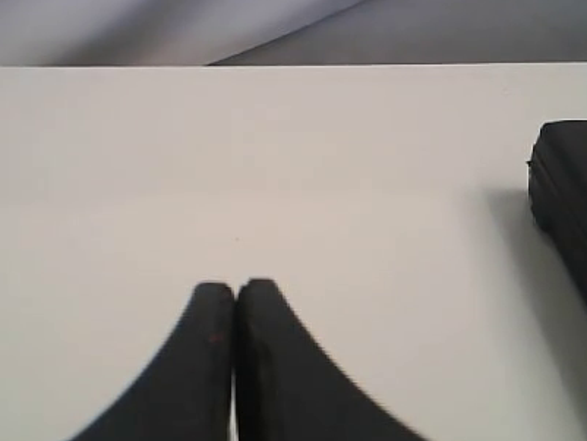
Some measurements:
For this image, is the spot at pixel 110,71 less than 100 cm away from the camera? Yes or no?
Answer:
yes
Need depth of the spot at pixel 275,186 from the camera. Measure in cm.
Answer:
around 50.1 cm
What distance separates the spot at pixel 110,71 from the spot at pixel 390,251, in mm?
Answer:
around 355 mm
